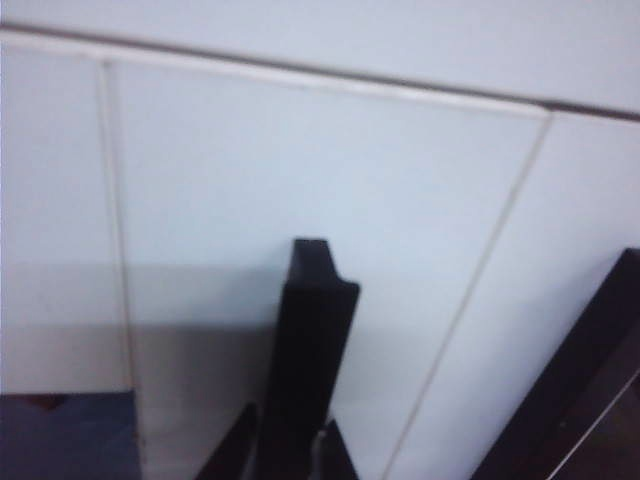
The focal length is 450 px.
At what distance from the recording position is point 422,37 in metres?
0.069

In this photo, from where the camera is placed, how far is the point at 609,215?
9.4 cm

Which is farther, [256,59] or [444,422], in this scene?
[444,422]

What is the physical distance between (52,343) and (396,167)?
0.254ft

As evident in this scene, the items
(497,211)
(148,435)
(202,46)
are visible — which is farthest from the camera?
(148,435)

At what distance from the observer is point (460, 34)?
6.9cm

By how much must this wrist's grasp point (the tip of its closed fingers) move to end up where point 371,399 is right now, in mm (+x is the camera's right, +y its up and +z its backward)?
(20, -3, -23)

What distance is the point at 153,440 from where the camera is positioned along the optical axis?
0.377 ft

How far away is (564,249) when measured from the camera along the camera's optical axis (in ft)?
0.319

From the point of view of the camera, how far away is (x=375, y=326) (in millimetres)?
102

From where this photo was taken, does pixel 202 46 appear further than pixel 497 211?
No

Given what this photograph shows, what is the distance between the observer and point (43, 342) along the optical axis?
0.305 ft

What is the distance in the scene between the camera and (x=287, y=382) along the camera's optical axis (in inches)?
3.19

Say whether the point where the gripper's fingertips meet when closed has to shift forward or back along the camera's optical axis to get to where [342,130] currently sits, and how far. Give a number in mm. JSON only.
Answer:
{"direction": "back", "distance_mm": 21}

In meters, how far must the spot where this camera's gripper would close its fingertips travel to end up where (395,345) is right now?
0.031

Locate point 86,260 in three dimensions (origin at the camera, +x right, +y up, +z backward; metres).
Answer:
(-0.044, -0.004, -0.083)

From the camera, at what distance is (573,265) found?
0.330ft

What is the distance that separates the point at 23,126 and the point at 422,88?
0.061 meters

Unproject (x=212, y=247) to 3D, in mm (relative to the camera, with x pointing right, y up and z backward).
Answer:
(-21, -1, -84)

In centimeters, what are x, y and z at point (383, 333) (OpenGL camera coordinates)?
(1.3, -2.1, -10.3)

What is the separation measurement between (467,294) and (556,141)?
3.6 cm

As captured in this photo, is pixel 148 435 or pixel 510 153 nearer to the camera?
pixel 510 153

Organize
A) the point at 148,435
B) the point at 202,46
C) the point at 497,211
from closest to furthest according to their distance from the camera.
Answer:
the point at 202,46 < the point at 497,211 < the point at 148,435

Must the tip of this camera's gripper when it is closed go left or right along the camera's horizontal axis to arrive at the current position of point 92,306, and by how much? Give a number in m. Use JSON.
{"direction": "left", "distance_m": 0.037}

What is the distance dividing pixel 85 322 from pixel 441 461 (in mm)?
111

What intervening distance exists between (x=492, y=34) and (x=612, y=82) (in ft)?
0.081

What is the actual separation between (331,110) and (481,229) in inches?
1.54
